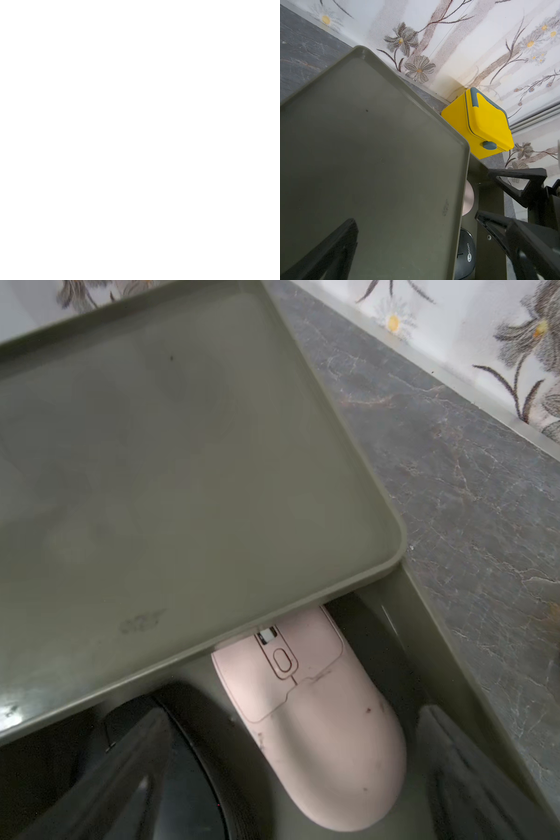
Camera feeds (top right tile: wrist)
Prompt: Work out where to send the fingers, relative to themselves, to reach the black mouse at (465,254). Use a full sentence.
Response: Relative to the jaws and in their own frame, the black mouse at (465,254) is 4.9 centimetres right, 14.5 centimetres down and 6.3 centimetres forward.

